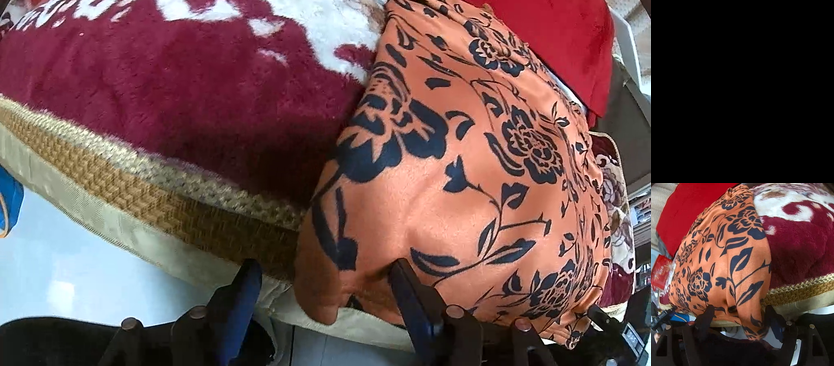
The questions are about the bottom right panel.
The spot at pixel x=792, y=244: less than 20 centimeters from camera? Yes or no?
Yes
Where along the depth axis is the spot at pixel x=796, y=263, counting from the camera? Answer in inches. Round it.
3 inches, roughly.
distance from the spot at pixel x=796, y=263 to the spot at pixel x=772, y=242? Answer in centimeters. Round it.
My estimate is 4 centimeters.
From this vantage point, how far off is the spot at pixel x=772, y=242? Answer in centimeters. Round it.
9 centimeters, roughly.
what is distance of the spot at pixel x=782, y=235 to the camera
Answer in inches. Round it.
The camera is 3 inches from the spot at pixel x=782, y=235.
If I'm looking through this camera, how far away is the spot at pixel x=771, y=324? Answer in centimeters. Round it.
That's 8 centimeters.
